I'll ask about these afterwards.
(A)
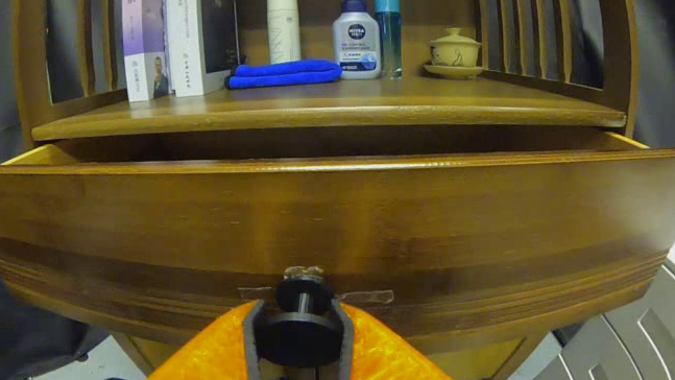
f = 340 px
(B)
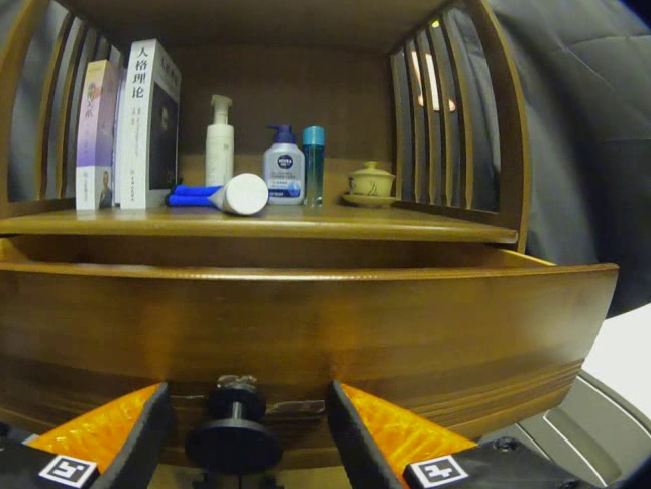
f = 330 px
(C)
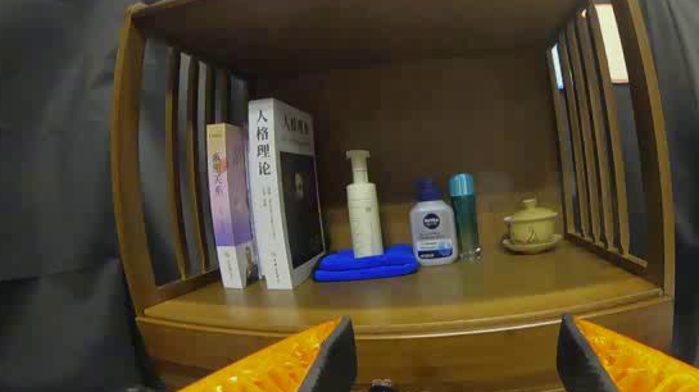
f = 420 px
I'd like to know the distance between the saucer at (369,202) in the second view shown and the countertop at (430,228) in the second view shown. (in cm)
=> 23.7
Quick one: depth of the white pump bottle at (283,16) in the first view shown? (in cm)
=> 39.5
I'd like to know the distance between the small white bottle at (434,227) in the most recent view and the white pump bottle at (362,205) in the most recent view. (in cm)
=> 10.8
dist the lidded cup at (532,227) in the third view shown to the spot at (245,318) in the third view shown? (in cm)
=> 39.1
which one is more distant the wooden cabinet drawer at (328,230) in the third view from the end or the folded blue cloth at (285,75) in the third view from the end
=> folded blue cloth
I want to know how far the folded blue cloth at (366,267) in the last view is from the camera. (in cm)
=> 53.9
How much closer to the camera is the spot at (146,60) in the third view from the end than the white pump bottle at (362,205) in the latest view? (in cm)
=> 27.7
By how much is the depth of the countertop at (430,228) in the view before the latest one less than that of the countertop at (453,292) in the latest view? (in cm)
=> 14.7
